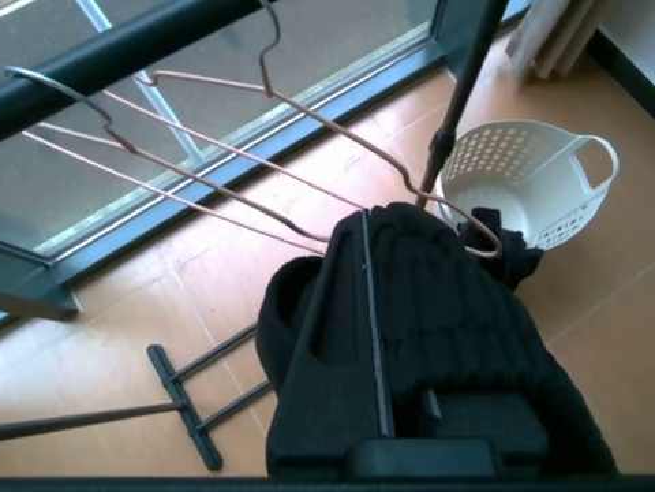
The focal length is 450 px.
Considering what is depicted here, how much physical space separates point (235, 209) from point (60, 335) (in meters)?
0.643

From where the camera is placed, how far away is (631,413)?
1.228 metres

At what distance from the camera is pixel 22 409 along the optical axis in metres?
1.313

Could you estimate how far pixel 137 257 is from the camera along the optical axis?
4.667 feet

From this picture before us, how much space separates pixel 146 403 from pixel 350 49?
1.202m

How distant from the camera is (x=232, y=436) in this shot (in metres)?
1.267

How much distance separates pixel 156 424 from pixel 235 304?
1.315ft

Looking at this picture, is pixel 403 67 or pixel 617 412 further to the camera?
pixel 403 67

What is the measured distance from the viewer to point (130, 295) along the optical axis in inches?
54.74

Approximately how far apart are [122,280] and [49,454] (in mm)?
517

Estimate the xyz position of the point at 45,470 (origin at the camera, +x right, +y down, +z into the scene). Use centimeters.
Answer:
(-78.8, 62.8, 126.6)

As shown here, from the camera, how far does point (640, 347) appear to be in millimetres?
1277

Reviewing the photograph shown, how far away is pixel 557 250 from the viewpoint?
4.499ft

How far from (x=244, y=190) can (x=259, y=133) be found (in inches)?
7.45

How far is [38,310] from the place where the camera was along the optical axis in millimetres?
1243

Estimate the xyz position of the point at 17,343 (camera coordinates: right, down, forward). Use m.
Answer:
(-0.935, 0.294, 1.368)

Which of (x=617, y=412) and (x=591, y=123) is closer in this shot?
(x=617, y=412)

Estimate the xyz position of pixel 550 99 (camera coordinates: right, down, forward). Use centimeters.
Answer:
(77.2, -51.0, 151.6)

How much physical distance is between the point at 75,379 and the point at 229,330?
18.43 inches

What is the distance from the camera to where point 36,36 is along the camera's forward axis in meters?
0.813
